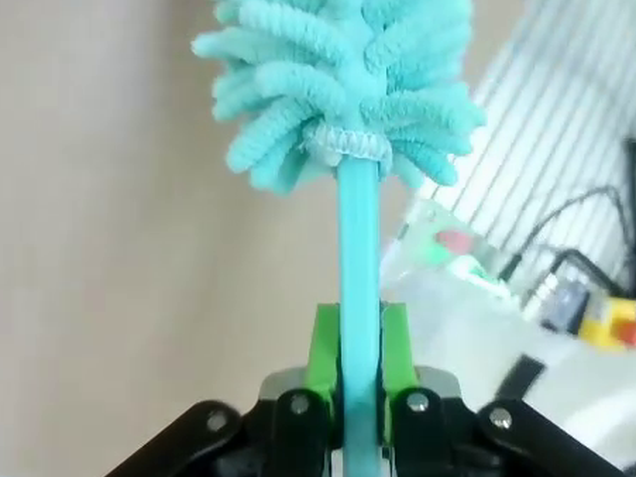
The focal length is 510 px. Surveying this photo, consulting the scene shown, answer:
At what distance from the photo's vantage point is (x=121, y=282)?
10.19 inches

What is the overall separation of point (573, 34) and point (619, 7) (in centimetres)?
12.0

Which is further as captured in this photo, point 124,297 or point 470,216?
point 470,216

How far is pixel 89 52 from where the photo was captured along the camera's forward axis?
227 millimetres

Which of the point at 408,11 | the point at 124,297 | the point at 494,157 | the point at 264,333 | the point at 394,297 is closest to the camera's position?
the point at 408,11

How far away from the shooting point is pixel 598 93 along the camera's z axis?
1.862 feet

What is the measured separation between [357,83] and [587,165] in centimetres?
57.6

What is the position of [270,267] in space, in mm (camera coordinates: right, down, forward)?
(-27, 17, 290)

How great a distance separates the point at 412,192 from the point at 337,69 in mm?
214

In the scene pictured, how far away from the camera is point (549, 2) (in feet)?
1.69

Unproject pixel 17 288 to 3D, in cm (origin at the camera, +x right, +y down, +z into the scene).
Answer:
(-15.8, 2.8, 23.6)

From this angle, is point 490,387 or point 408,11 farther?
point 490,387

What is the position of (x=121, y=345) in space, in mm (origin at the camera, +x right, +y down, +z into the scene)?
(-108, 59, 265)

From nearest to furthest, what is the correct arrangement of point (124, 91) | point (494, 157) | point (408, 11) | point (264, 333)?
point (408, 11) < point (124, 91) < point (264, 333) < point (494, 157)

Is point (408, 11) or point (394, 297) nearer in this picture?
point (408, 11)

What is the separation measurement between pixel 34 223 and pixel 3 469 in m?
0.15

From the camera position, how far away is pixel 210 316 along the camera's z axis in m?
0.28

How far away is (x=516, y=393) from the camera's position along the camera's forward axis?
32.5 cm

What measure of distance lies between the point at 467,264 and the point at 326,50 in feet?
1.40

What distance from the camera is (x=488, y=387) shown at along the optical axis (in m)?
0.35

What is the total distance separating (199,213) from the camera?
0.27 metres

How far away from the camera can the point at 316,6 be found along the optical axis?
0.356 ft

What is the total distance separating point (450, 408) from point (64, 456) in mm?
255
